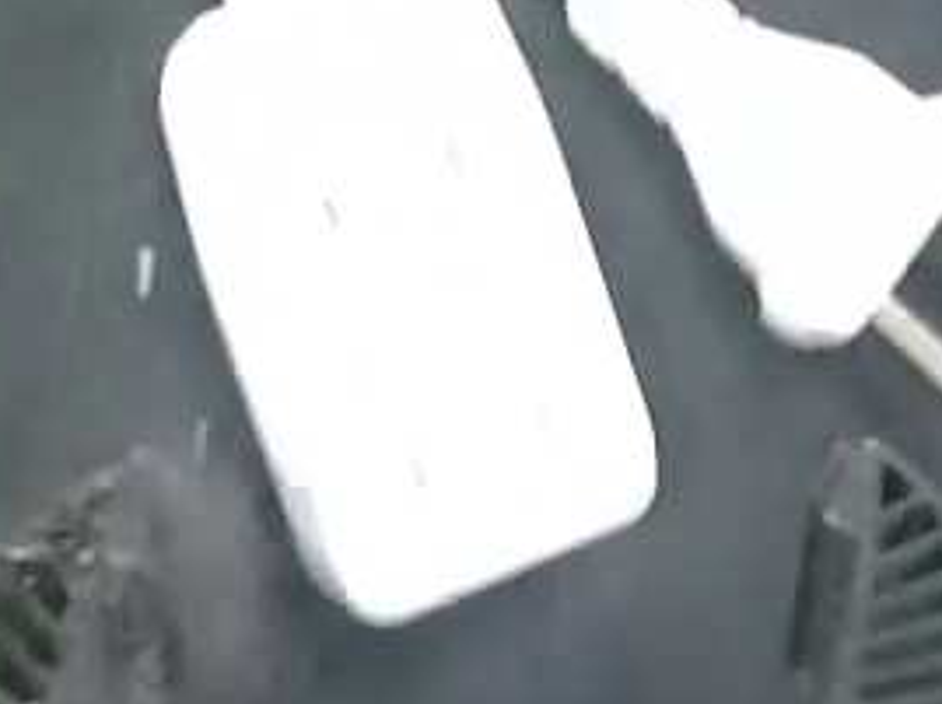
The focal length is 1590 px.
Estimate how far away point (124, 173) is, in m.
0.147
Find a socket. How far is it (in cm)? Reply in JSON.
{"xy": [400, 267], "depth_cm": 13.7}
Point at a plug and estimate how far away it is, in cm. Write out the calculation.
Location: (786, 180)
Edges: (733, 261), (845, 51)
Apparent size = √((845 − 733)² + (261 − 51)²) = 238 px
Physical size ≈ 2.3 cm
Distance from the camera = focal length × physical size ÷ apparent size = 1590 × 2.3 ÷ 238 = 15.4 cm
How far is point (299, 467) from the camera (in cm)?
14.2
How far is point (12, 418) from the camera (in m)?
0.147
